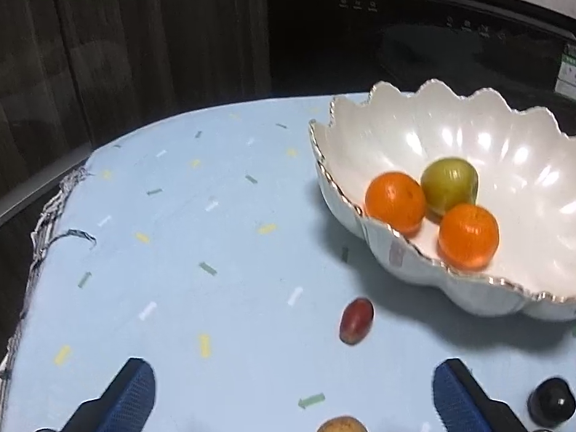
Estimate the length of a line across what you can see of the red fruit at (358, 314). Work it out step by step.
Actual size ≈ 2.9 cm
Endpoints: (348, 344), (364, 298)
Apparent size = √((364 − 348)² + (344 − 298)²) = 49 px
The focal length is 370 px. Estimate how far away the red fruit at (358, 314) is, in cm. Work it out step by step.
Distance from the camera = focal length × actual size ÷ apparent size = 370 × 2.9 ÷ 49 = 21.9 cm
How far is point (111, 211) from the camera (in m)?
0.303
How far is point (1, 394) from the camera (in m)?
0.179
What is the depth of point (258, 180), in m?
0.332
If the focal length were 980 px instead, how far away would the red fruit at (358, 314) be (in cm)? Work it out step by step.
Distance from the camera = focal length × actual size ÷ apparent size = 980 × 2.9 ÷ 49 = 58.0 cm
